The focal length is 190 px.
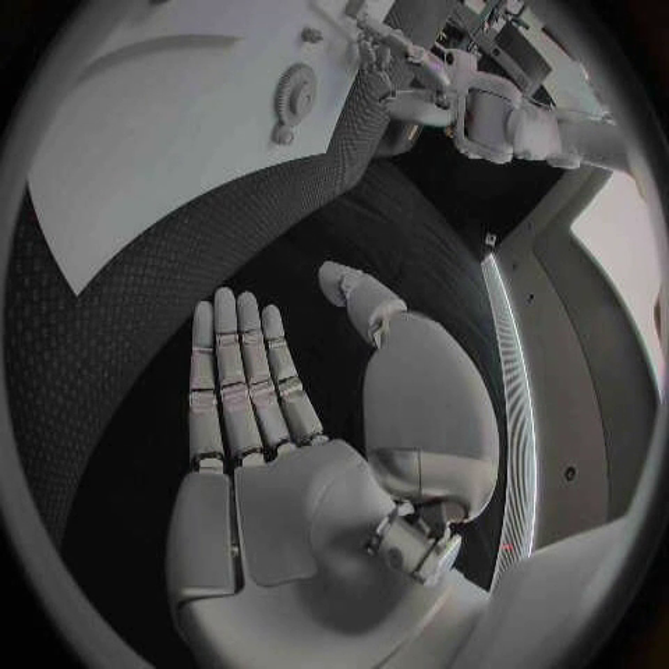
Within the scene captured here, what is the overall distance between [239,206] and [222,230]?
0.108ft

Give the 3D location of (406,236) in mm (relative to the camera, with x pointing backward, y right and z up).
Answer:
(-1422, 643, 655)

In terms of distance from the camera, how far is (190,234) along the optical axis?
6.18 inches

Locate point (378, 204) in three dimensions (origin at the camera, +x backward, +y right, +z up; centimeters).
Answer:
(-143.6, 41.7, 89.1)

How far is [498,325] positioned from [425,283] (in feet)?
4.134

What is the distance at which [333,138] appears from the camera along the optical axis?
29.0 cm

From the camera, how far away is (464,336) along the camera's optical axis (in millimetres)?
1185

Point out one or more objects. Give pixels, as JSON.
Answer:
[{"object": "gear", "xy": [293, 95]}]

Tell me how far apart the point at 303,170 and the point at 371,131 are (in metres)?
0.316

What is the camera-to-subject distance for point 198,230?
6.50 inches

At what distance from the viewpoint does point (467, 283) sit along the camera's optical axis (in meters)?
1.616

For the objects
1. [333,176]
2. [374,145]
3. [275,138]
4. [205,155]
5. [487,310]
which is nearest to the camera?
[205,155]

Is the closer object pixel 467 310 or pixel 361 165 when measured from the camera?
pixel 361 165

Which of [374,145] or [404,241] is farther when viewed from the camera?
[404,241]

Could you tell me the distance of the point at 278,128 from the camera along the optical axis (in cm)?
16.1

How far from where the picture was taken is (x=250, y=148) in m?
0.154

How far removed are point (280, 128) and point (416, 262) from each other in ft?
4.446

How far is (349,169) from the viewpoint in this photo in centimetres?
48.1
